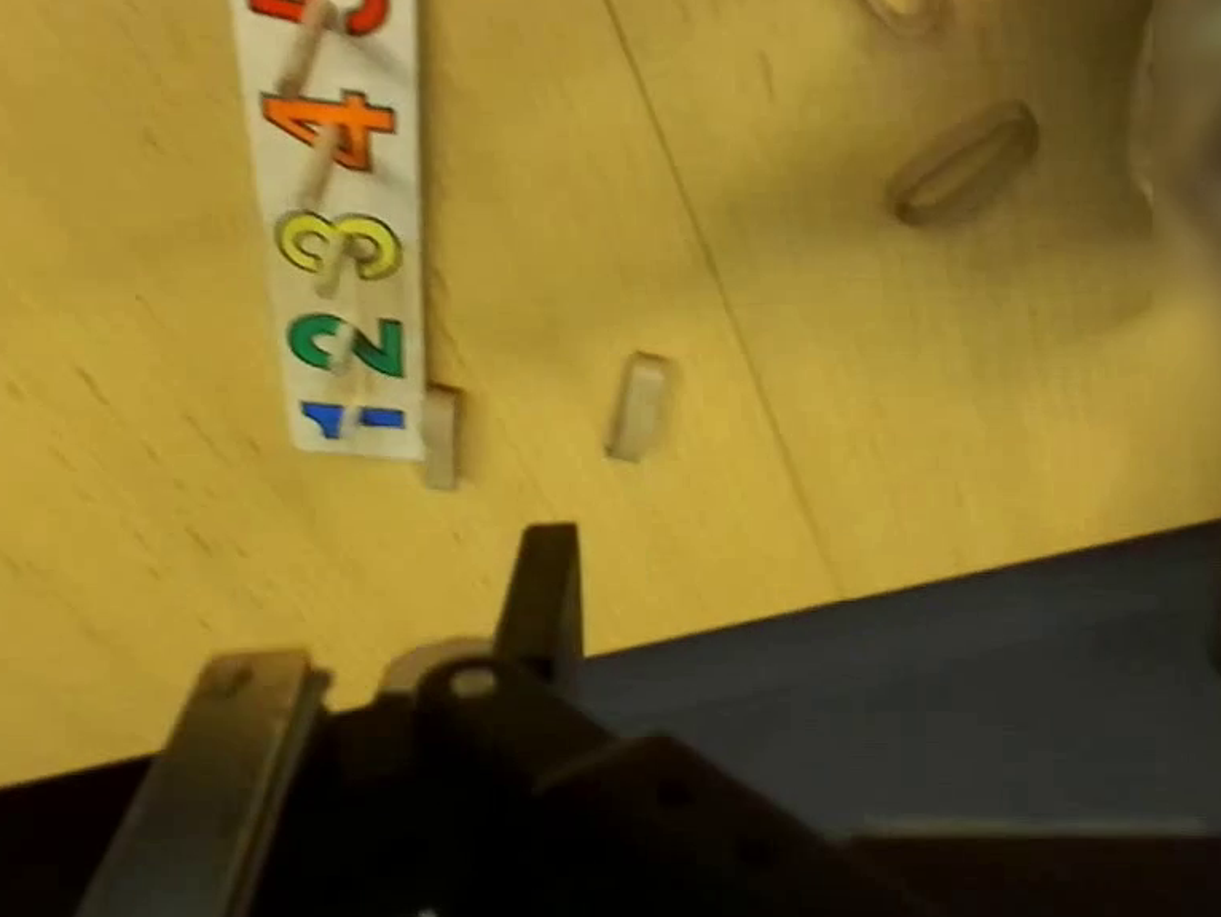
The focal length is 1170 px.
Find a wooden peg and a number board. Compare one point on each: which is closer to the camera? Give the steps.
Wooden peg: pixel (306, 48), depth ≈ 34.9 cm
Number board: pixel (361, 192), depth ≈ 38.6 cm
Comparison: 34.9 < 38.6
Answer: wooden peg
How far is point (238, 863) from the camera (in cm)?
8.8
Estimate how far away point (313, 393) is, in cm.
45.0
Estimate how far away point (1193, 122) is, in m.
0.234
